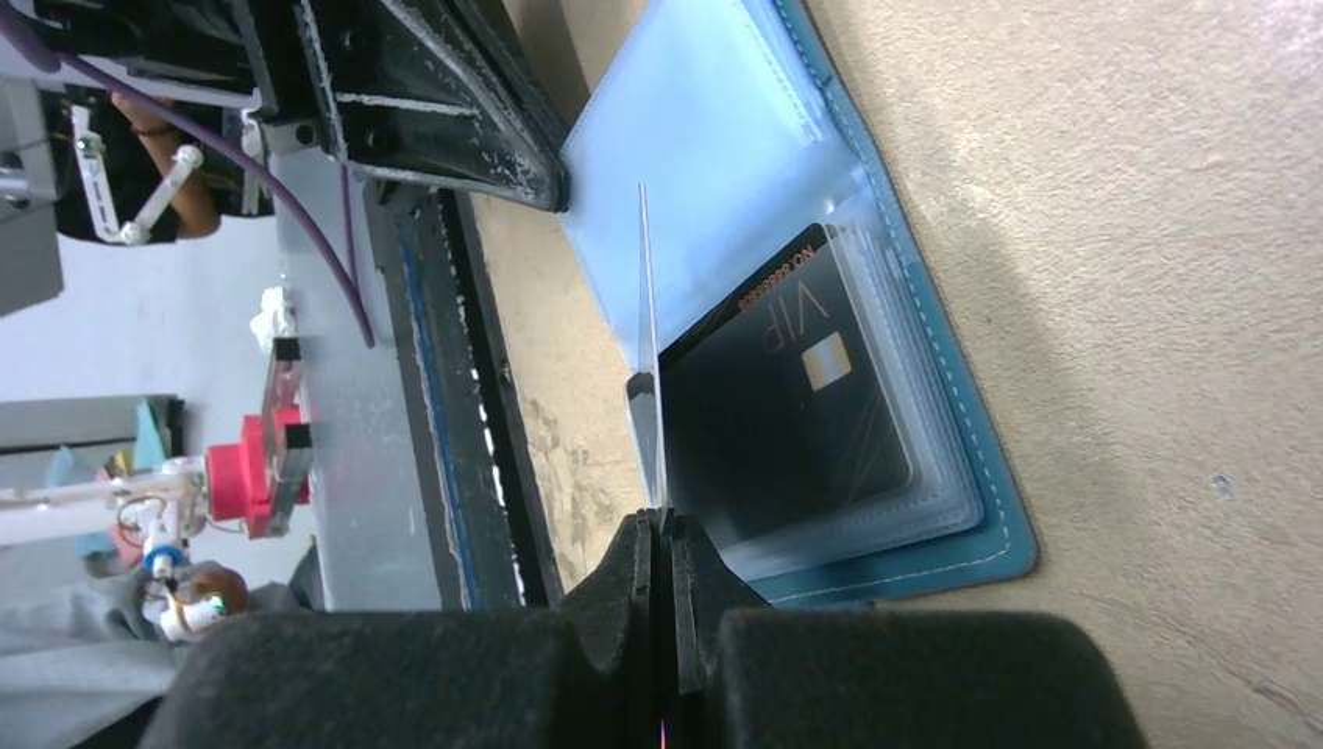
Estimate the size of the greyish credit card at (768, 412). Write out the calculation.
Real span ≈ 5.3 cm
Endpoints: (730, 296), (805, 521)
Span in pixels = √((805 - 730)² + (521 - 296)²) = 237 px
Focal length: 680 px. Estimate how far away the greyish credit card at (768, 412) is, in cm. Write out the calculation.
Depth = focal length × real span / span in pixels = 680 × 5.3 / 237 = 15.2 cm
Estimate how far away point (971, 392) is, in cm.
12.2
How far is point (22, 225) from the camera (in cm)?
110.8
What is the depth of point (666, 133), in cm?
16.6
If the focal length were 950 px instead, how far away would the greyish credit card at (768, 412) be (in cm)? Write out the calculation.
Depth = focal length × real span / span in pixels = 950 × 5.3 / 237 = 21.2 cm
